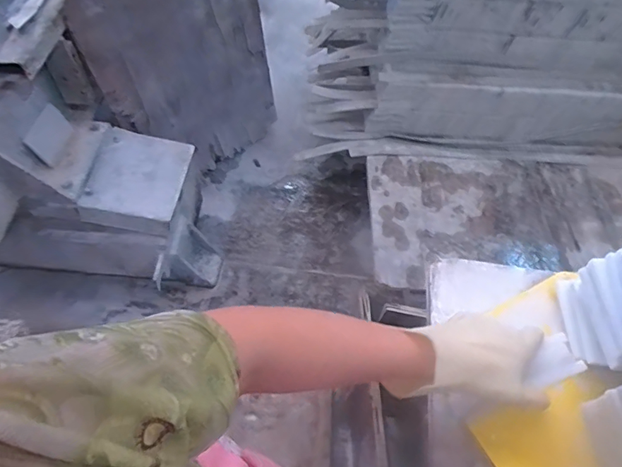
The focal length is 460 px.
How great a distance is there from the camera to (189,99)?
1.485 meters

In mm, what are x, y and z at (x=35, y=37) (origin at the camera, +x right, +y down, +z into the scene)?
(-609, -434, 1013)

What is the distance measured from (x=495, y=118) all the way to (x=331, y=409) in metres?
0.977

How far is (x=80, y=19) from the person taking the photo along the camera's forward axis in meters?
1.090

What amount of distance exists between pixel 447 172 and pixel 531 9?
0.497 meters

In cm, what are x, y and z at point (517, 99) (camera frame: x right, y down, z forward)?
(61.6, -39.9, 134.9)

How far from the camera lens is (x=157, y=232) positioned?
3.968 feet

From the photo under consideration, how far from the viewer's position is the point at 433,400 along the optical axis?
535 mm

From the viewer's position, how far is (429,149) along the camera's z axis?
1451mm

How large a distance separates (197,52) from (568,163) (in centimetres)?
122.0

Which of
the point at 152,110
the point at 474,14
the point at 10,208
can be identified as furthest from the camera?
the point at 152,110

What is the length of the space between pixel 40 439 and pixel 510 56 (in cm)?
144.5

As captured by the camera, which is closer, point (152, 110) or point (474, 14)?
point (474, 14)

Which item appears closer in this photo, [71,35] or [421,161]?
[71,35]

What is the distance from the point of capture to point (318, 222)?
1.601 m

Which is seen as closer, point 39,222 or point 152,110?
point 39,222

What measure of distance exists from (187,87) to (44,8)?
475mm

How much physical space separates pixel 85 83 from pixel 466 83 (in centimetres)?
104.5

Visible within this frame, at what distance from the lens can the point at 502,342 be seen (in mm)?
443

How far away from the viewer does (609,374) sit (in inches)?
20.77

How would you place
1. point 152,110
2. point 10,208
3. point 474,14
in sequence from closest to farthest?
point 10,208 → point 474,14 → point 152,110

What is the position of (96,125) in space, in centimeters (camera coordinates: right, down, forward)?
(-58.1, -29.5, 125.3)

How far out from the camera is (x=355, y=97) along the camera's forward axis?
56.64 inches
